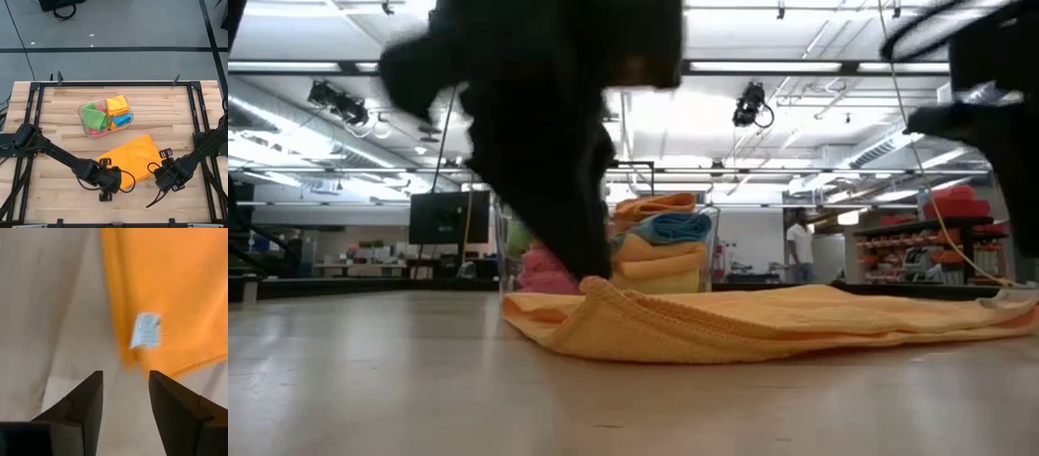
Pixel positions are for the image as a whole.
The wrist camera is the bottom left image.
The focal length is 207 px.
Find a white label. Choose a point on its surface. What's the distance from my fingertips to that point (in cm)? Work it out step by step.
Where the fingertips would meet: pixel (130, 378), depth: about 10.9 cm
White label: pixel (146, 330), depth: about 14.7 cm
Forward = object depth - fingertip depth = 14.7 - 10.9 = 3.8 cm
Right of the fingertips: about 1.5 cm
Down from the fingertips: about -2.7 cm
Straight-line distance = sqrt(forward^2 + right^2 + down^2) = sqrt(3.8^2 + 1.5^2 + (-2.7)^2) = 4.9 cm
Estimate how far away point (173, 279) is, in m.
0.14
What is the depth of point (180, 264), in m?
0.14
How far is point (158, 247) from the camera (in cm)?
13.2
